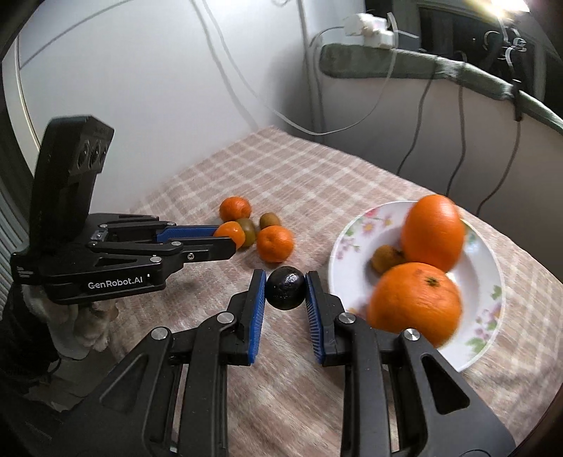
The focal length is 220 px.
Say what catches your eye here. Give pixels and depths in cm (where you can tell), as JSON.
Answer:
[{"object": "plate", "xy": [481, 253]}, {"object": "dark round fruit", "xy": [285, 288], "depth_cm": 11.1}, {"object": "small brown fruit", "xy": [385, 259], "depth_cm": 17.4}]

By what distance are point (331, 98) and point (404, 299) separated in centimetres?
51.7

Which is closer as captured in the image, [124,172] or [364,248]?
[364,248]

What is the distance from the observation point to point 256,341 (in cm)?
7.7

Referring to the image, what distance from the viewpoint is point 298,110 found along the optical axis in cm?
52.5

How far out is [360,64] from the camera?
1.144 feet

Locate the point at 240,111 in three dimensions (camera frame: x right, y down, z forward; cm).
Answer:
(-9.4, -24.4, 42.8)

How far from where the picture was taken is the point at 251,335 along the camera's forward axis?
7.4 centimetres

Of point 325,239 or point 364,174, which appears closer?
point 325,239

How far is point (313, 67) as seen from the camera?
44.6 centimetres

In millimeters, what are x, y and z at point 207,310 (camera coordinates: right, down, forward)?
(-73, 85, 188)

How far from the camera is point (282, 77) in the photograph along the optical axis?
441 mm

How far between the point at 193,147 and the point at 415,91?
456mm

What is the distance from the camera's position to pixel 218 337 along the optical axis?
6.8 cm

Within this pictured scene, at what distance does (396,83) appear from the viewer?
31.8 cm

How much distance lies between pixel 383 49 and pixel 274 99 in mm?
283

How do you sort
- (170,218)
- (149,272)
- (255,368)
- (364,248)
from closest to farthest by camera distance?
1. (149,272)
2. (255,368)
3. (364,248)
4. (170,218)

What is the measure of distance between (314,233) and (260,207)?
0.282 ft
